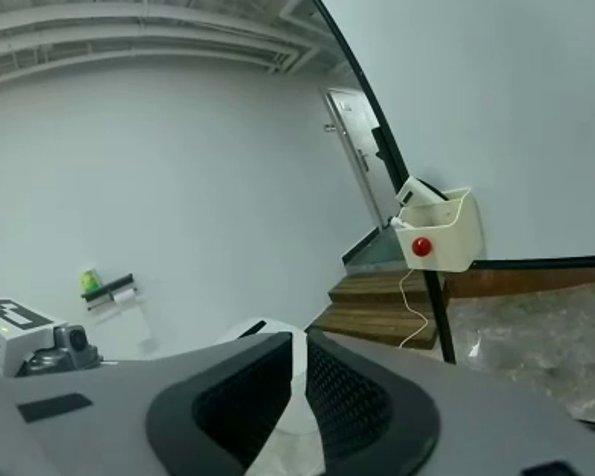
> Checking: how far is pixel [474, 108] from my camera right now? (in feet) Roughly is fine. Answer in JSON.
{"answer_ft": 1}
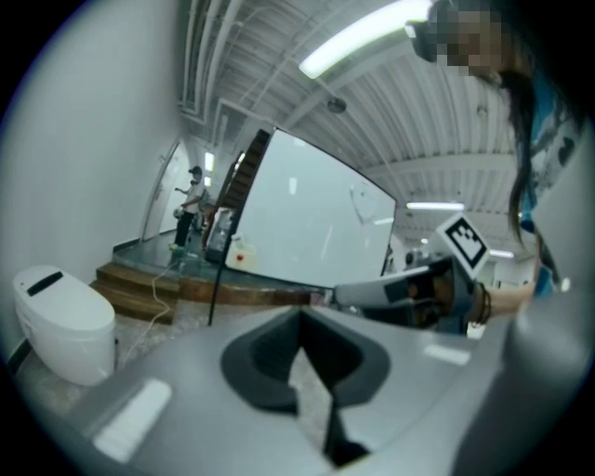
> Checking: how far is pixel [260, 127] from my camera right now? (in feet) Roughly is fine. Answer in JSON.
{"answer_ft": 6}
